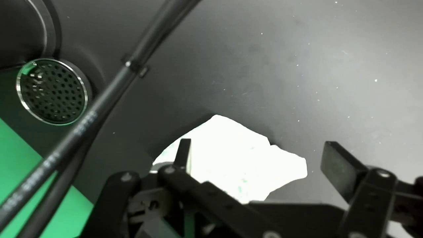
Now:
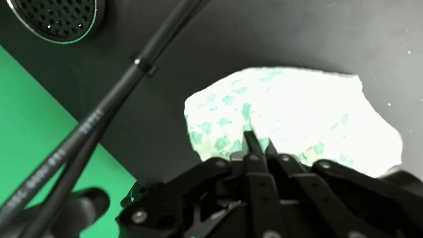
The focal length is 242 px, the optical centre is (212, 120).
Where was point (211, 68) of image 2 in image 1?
[169, 135]
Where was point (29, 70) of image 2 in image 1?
[26, 140]
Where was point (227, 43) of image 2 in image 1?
[179, 118]
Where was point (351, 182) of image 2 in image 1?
on the gripper
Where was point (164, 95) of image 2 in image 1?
[135, 155]
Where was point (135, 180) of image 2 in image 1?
hidden
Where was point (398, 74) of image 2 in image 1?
[296, 135]
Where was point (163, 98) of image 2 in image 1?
[134, 157]
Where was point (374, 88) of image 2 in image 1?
[283, 144]
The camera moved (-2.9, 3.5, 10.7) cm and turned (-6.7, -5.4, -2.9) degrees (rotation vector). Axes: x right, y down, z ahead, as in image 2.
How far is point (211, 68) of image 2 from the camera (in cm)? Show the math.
Match in image 1: (169, 135)
Lens distortion: small
Without the rotation = (169, 135) rotated by (6.7, 5.4, 2.9) degrees = (192, 105)
Disparity in y = 105 - 68 = 37 px
Pixels from centre = 105 - 120 = -15 px
Depth = (focal length * move down - pixels from centre * move ahead) / disparity = (242 * 3.5 - (-15) * 10.7) / 37 = (847 - (-160.5)) / 37 = 1007.5 / 37 = 27.2 cm
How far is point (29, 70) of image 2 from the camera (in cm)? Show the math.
Match in image 1: (26, 140)
Lens distortion: small
Without the rotation = (26, 140) rotated by (6.7, 5.4, 2.9) degrees = (60, 103)
Disparity in y = 103 - 70 = 33 px
Pixels from centre = 103 - 120 = -17 px
Depth = (focal length * move down - pixels from centre * move ahead) / disparity = (242 * 3.5 - (-17) * 10.7) / 33 = (847 - (-181.9)) / 33 = 1028.9 / 33 = 31.2 cm
